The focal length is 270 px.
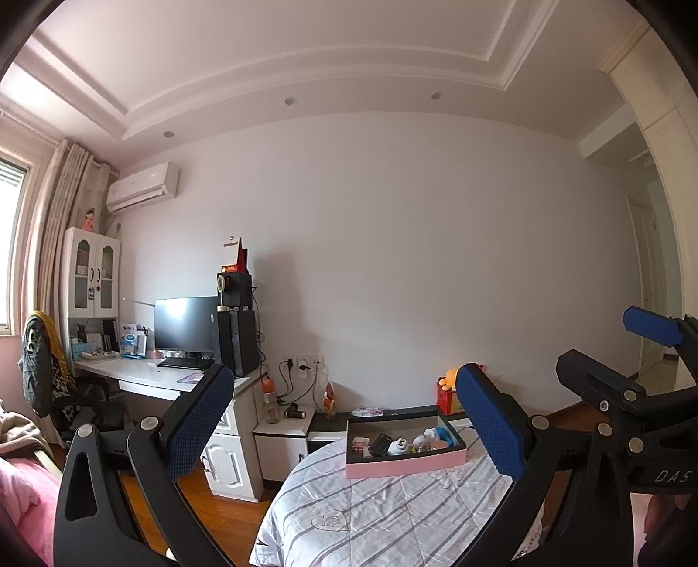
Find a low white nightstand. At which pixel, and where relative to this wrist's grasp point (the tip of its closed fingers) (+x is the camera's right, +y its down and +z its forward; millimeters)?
[284,432], offset (-308, 738, 1125)

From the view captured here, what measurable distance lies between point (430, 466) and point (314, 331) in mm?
1237

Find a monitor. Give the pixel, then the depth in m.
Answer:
[186, 325], 1.538 m

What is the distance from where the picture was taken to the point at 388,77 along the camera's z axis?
139.3 centimetres

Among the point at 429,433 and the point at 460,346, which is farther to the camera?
the point at 460,346

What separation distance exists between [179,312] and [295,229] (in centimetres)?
96.8

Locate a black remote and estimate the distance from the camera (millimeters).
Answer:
[381,444], 580 millimeters

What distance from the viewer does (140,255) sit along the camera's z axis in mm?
1784

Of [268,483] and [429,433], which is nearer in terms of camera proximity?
[429,433]

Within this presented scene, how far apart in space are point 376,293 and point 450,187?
943 mm

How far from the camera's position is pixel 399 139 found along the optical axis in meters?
1.78

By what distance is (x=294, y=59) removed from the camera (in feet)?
4.10

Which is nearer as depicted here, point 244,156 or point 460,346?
point 460,346

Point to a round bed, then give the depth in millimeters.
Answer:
[384, 515], 353 millimeters

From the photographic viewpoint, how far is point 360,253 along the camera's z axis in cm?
169.7

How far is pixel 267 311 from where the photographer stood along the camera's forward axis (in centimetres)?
168.2

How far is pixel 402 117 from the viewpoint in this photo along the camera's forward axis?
1794mm

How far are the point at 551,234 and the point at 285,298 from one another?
2098 millimetres

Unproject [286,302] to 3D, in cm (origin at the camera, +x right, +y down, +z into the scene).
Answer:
(-35.5, 9.7, 168.3)

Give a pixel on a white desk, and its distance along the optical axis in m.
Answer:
[144,375], 1.203 m

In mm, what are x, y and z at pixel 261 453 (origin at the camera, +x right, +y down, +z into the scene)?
(-448, 927, 1237)

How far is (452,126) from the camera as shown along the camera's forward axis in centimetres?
176.8

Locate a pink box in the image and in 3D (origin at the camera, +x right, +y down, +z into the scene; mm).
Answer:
[406,466], at (142, 398, 489)
